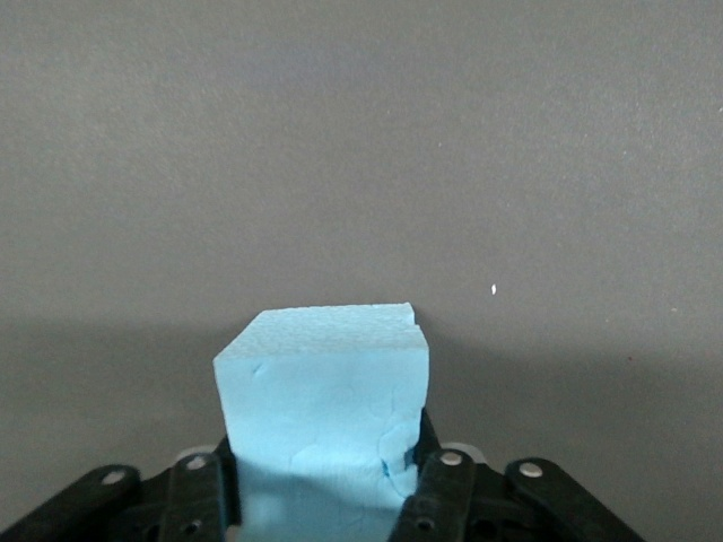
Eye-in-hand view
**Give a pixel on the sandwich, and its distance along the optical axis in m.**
Not in this picture

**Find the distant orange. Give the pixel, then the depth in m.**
No distant orange in view

